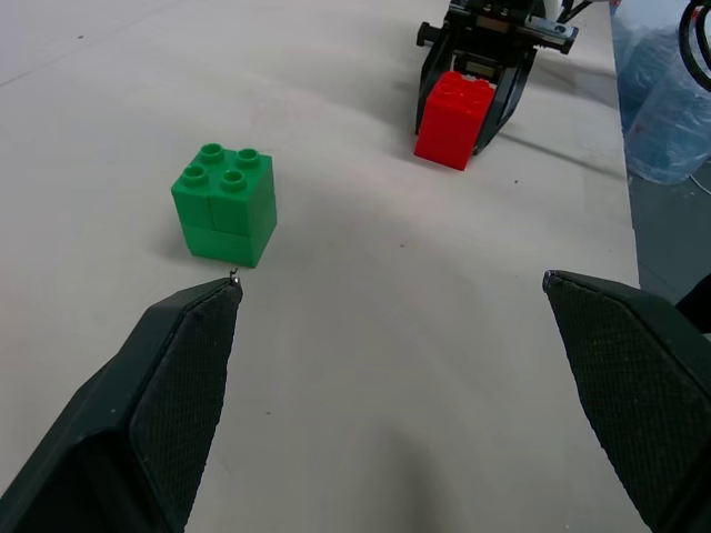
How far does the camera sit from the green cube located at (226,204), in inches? Depth: 6.4 in.
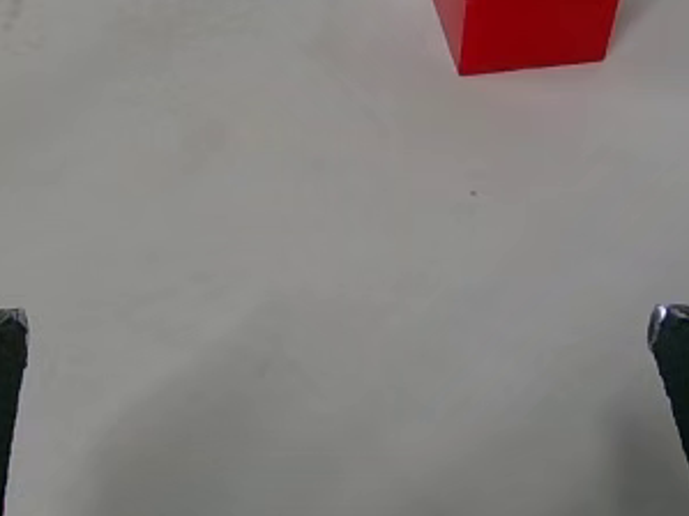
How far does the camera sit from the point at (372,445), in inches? Depth: 5.0 in.
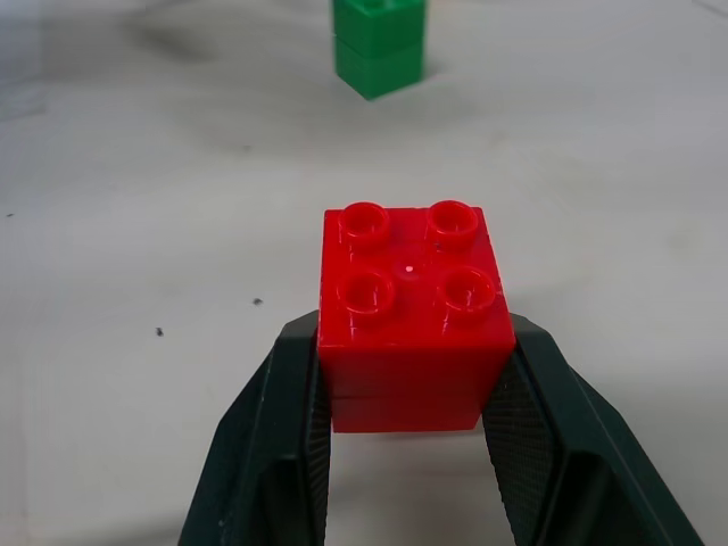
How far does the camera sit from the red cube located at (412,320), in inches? Depth: 2.8 in.
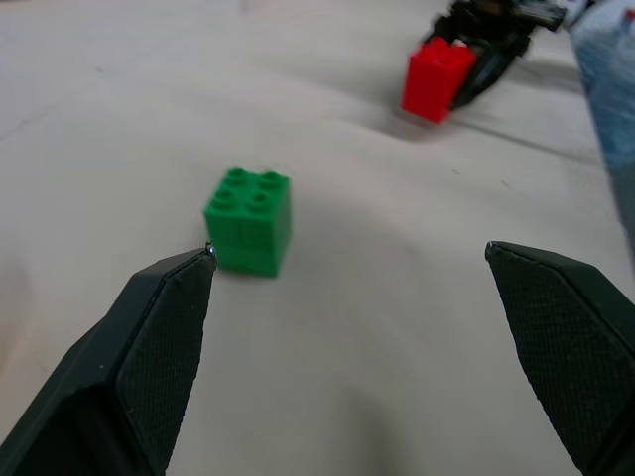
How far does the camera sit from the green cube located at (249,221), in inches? Depth: 6.2 in.
